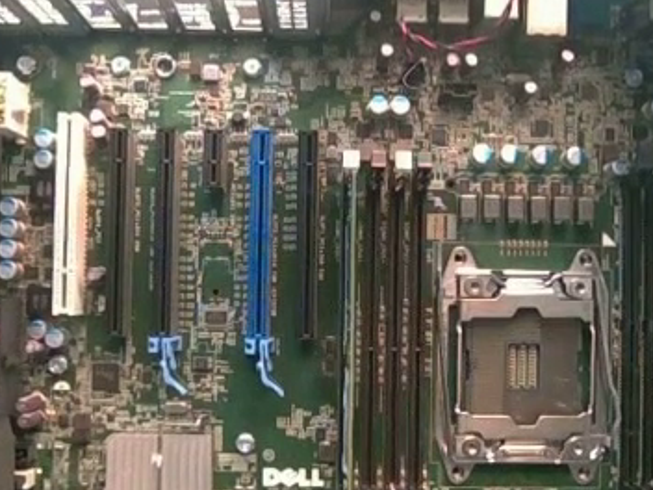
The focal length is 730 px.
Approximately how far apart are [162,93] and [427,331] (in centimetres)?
15.8

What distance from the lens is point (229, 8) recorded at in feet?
0.985

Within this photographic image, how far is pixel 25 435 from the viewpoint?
315mm

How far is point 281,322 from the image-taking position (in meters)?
0.321

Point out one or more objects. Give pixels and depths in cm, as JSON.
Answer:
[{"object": "socket", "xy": [524, 364], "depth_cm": 31.9}]

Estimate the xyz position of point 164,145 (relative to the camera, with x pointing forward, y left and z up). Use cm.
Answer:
(31.7, 7.0, 4.2)

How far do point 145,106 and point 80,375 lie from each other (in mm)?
122

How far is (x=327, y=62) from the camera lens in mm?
330

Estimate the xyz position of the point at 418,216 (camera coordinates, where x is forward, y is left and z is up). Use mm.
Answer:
(323, -40, 12)

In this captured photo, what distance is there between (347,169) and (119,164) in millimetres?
99

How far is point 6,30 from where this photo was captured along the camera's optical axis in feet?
1.059

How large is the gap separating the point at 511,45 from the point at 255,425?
20.4 centimetres

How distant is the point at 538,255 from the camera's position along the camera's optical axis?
0.325 meters

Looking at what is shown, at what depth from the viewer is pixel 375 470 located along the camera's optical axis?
31.3cm

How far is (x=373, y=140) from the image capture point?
0.327 m
